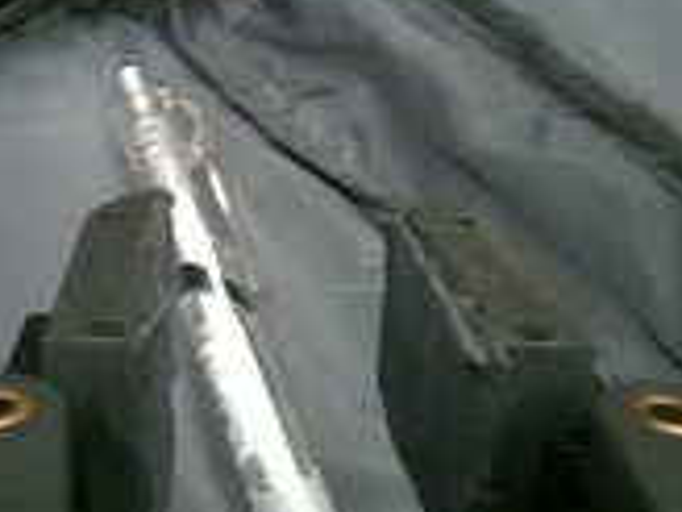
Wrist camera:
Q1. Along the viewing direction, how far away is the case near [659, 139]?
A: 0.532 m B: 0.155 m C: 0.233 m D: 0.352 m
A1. B

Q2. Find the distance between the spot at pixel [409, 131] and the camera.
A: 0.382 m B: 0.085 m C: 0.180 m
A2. C

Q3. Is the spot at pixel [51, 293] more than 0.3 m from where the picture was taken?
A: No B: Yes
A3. A

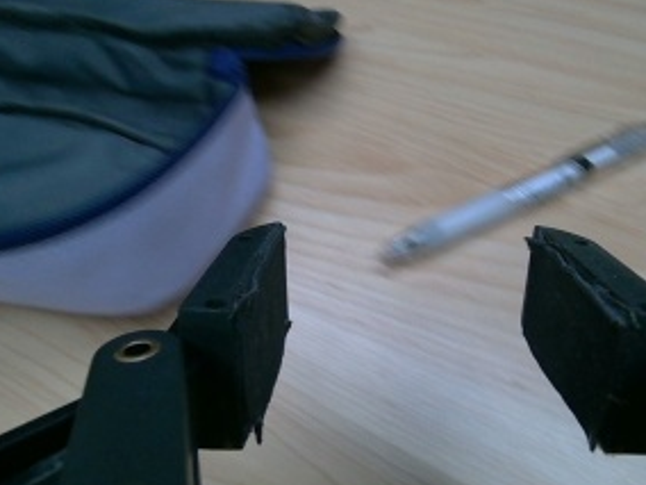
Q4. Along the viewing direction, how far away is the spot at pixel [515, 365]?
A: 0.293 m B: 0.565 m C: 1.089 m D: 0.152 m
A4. D

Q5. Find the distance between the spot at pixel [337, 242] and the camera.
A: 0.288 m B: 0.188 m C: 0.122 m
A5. B

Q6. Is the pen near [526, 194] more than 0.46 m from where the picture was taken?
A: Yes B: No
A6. B

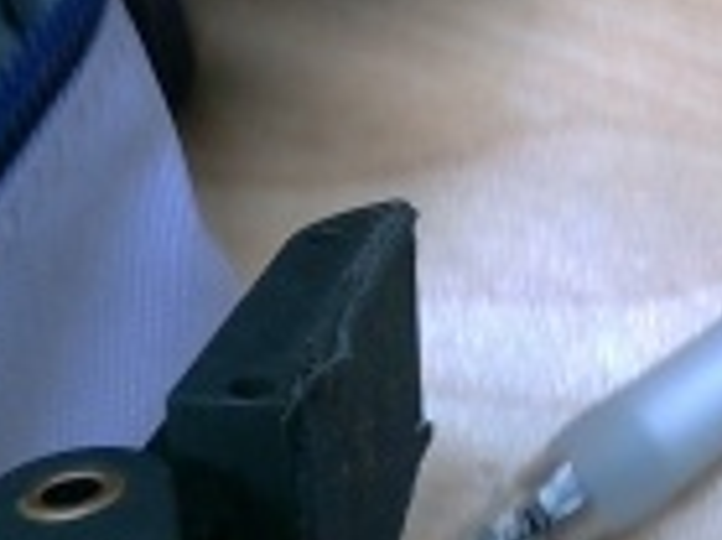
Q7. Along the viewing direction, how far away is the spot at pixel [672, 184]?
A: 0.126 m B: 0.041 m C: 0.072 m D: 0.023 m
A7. A

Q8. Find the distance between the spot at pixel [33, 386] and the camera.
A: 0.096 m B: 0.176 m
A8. A

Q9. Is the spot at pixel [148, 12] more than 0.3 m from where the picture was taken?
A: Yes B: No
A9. B

